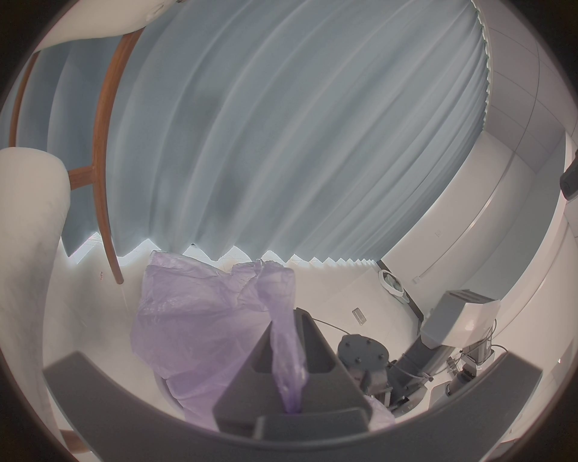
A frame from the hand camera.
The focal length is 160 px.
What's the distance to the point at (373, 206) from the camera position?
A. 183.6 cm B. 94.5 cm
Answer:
B
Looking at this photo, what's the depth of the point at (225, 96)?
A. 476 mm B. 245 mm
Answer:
B
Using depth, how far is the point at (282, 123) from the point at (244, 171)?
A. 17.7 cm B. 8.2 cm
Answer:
A
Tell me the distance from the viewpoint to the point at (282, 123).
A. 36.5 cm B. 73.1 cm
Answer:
A
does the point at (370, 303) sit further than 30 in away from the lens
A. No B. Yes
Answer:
B
